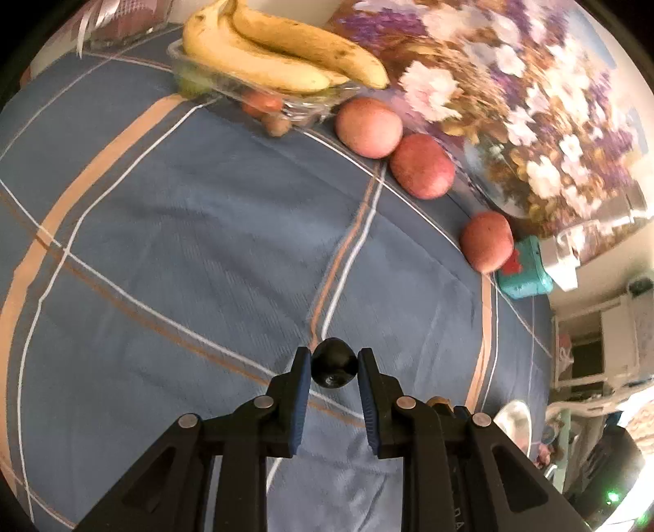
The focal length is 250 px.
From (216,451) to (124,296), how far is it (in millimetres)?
126

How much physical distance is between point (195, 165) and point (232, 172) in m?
0.034

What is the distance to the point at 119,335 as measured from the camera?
11.7cm

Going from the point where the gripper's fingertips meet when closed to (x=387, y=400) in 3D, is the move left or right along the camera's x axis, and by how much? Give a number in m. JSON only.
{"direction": "right", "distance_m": 0.020}

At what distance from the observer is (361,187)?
9.56 inches

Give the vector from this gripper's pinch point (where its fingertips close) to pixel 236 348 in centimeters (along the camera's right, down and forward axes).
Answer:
(-6.2, 0.5, 2.3)

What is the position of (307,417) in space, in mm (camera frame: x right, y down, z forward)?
(-16, 93, 163)

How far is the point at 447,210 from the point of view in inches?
12.66

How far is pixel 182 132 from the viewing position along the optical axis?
16.6 centimetres

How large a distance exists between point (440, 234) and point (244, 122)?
0.259m

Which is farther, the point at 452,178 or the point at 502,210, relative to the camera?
the point at 502,210

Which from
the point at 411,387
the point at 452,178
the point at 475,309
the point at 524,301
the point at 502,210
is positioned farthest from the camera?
the point at 524,301

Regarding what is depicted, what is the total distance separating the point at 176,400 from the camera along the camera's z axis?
0.414 feet

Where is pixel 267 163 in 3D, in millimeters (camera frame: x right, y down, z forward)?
(-56, -109, 199)

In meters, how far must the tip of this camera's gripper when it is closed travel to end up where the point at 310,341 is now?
0.051

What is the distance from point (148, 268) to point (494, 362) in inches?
15.48

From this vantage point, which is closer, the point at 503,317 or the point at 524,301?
the point at 503,317

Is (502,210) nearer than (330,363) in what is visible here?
No

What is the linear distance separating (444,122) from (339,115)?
0.142 meters

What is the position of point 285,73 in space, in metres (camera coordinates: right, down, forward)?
(-0.039, -0.185, 0.157)

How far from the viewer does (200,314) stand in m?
0.148

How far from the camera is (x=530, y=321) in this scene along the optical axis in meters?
0.403

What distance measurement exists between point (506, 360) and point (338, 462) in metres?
0.297

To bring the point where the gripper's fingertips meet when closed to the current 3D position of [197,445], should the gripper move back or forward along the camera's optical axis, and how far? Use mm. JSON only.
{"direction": "back", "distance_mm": 76}

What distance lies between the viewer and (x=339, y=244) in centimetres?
21.2

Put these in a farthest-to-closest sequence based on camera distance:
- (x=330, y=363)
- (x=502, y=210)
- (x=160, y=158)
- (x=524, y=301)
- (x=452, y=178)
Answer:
(x=524, y=301), (x=502, y=210), (x=452, y=178), (x=160, y=158), (x=330, y=363)

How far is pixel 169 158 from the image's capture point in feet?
0.516
